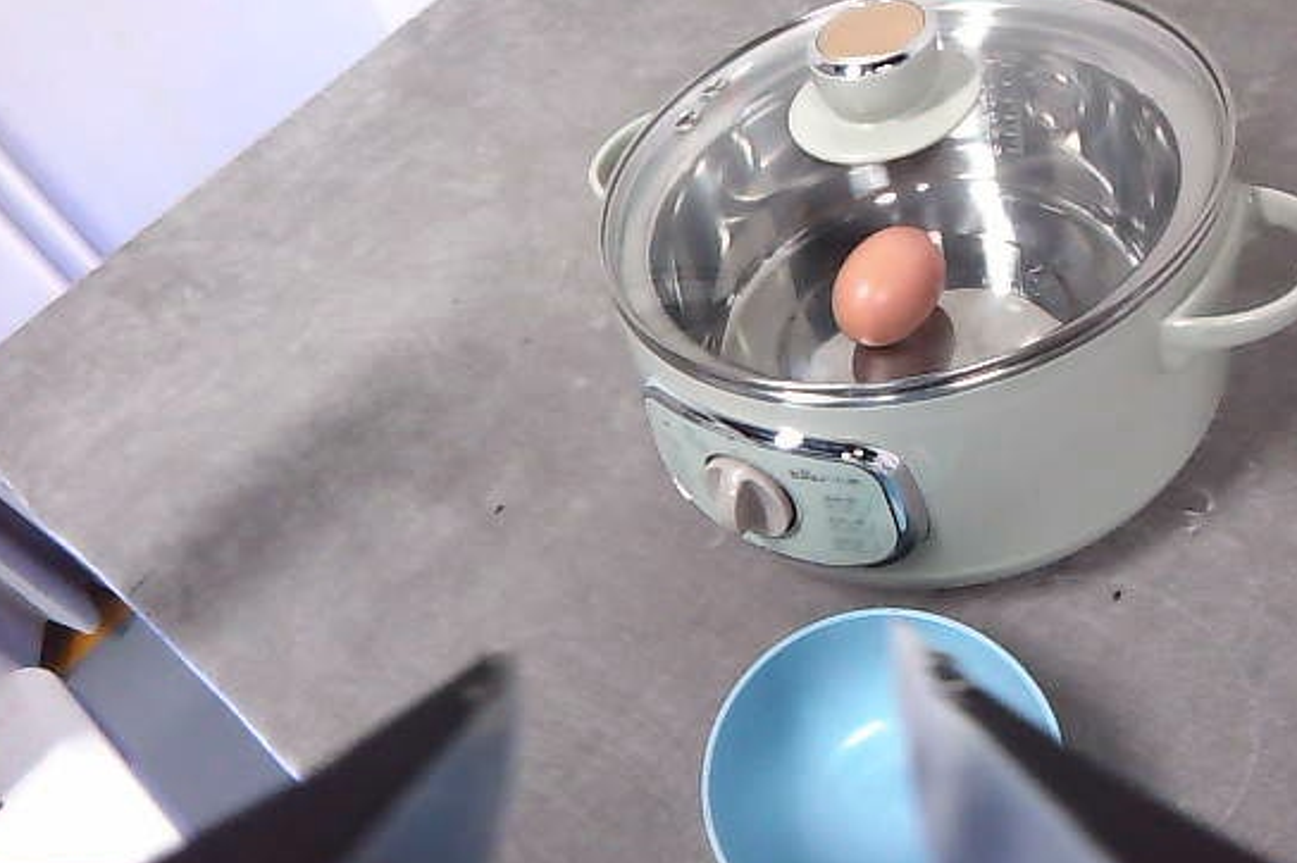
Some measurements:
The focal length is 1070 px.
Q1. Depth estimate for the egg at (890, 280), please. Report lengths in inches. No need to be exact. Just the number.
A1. 18

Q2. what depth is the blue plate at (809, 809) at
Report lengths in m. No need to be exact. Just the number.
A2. 0.40

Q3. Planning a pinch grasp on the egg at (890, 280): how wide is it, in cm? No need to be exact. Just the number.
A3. 5

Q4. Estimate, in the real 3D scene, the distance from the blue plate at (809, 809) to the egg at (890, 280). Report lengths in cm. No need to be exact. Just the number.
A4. 22

